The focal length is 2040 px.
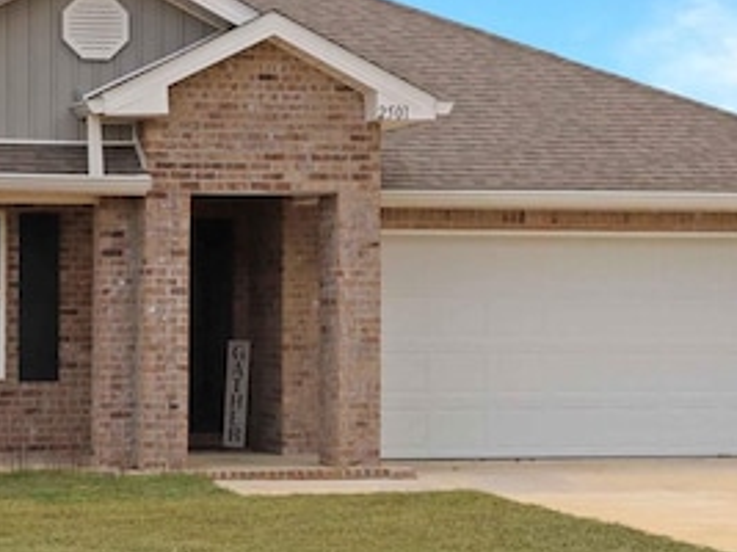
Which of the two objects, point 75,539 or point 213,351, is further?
point 213,351

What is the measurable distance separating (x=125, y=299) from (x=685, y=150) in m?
6.12

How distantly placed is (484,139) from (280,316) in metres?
2.70

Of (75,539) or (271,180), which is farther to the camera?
(271,180)

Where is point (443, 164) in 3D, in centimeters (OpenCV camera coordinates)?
(70, -104, 1899)

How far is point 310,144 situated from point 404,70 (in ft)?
14.3

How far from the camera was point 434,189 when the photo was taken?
18.3 m

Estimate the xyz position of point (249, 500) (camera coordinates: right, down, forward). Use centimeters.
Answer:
(-88, 166, 1511)

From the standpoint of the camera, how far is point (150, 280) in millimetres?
17053

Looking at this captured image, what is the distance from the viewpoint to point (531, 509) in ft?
47.9

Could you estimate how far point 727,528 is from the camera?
45.4ft

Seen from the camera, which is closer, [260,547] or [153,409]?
[260,547]

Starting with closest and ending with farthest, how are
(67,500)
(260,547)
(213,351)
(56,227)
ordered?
(260,547) → (67,500) → (56,227) → (213,351)

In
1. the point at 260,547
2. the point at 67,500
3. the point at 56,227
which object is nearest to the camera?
the point at 260,547

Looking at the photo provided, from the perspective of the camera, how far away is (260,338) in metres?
20.0

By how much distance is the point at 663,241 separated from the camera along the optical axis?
19536mm

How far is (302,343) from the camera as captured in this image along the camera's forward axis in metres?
18.8

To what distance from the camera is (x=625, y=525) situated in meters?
13.6

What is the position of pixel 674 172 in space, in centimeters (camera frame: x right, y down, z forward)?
(294, -99, 1947)

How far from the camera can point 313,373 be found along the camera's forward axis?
1880 centimetres

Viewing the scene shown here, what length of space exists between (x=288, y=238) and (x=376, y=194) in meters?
1.56

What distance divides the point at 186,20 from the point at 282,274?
2.51 meters

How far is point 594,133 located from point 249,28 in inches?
186
